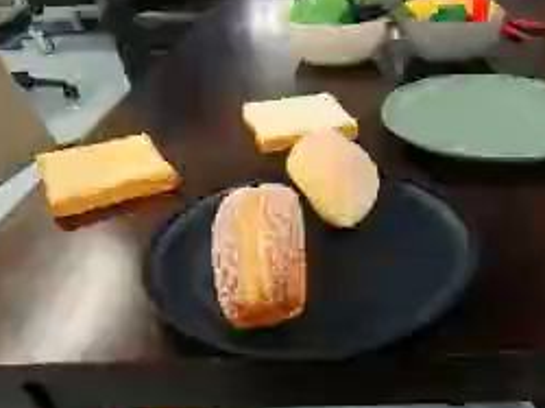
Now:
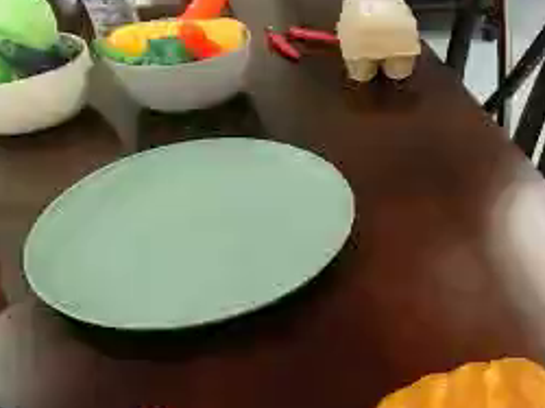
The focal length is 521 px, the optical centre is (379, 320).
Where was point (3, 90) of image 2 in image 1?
[334, 31]
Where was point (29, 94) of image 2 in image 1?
[347, 37]
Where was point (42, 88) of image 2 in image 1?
[357, 34]
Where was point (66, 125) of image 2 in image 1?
[359, 65]
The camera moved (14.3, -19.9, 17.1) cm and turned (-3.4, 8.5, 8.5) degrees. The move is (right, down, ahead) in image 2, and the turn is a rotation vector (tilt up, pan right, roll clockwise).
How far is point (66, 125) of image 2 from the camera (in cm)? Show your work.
In image 1: (359, 65)
Lens distortion: small
Without the rotation = (359, 65) rotated by (3.4, -8.5, -8.5) degrees = (237, 31)
Disparity in x = 237 − 66 = 171 px
Pixels from centre = 237 − 379 = -142 px
Depth = (focal length × move right − pixels from centre × move ahead) ÷ disparity = (521 × 14.3 − (-142) × 17.1) ÷ 171 = (7450.3 − (-2428.2)) ÷ 171 = 9878.5 ÷ 171 = 57.8 cm
